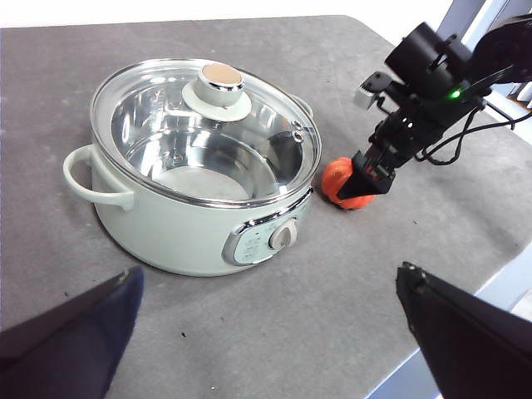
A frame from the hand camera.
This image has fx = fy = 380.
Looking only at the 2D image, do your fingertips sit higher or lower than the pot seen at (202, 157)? In the 2D image, the fingertips appear lower than the pot seen at (202, 157).
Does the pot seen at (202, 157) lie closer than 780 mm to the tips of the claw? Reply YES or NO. YES
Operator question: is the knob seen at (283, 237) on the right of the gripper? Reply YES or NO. YES
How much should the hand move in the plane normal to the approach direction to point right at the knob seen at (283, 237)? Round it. It's 0.01 m to the right and 0.11 m down.
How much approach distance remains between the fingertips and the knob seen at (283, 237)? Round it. Around 0.25 m to go.
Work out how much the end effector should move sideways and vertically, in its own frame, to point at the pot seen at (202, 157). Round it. Aligning the claw with the pot seen at (202, 157) in the end effector's frame takes 0.10 m to the left and 0.06 m down.
